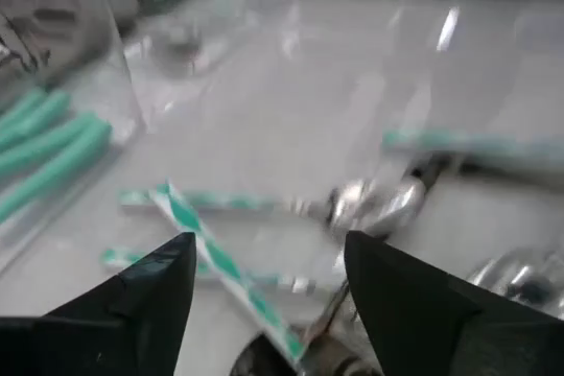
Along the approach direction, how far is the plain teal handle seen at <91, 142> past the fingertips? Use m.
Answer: 0.155 m
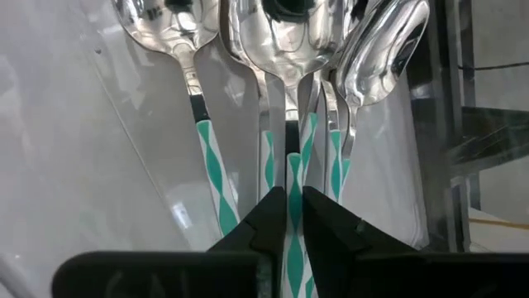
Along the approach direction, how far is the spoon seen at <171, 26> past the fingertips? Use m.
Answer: 0.017 m
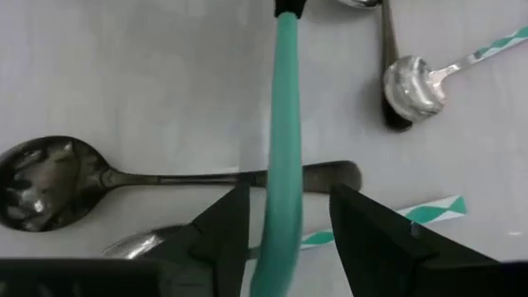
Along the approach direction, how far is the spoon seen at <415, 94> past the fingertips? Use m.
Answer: 0.064 m
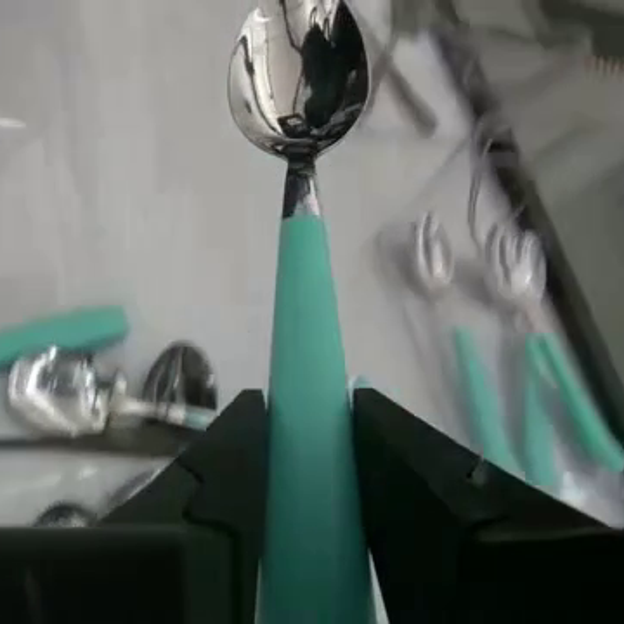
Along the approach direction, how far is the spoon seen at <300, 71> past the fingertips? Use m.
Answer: 0.059 m
